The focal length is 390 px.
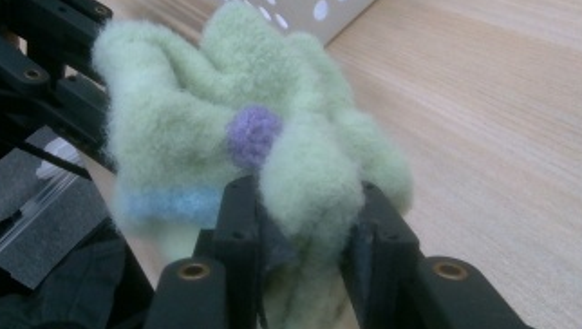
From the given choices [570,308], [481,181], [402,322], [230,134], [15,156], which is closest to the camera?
[402,322]

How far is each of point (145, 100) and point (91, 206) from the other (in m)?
1.24

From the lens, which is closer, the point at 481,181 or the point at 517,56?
the point at 481,181

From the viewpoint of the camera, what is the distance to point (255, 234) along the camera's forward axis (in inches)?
2.89

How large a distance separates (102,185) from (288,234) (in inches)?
6.80

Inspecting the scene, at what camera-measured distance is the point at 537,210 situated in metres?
0.14

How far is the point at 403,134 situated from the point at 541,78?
0.05 metres

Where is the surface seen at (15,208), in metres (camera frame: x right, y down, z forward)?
(-0.979, 0.156, 1.308)

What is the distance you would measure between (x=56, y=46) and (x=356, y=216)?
153mm

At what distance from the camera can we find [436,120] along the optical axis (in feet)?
0.55

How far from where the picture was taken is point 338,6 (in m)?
0.20

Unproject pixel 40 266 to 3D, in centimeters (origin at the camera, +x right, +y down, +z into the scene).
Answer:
(-76.3, 31.1, 112.1)

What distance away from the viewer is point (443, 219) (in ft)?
0.47

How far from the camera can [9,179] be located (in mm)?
1411

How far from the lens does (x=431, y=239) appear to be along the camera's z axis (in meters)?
0.14

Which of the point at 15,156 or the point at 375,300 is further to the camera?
the point at 15,156

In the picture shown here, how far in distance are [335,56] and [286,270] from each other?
14.4cm

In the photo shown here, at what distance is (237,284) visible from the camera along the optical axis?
7.3 centimetres

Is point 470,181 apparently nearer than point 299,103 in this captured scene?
No

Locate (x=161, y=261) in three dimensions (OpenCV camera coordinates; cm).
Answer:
(-6.1, 4.5, 17.8)

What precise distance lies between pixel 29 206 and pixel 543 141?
1.52 m

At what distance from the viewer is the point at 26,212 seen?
127.4 cm

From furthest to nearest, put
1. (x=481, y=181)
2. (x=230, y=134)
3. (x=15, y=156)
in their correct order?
(x=15, y=156), (x=481, y=181), (x=230, y=134)
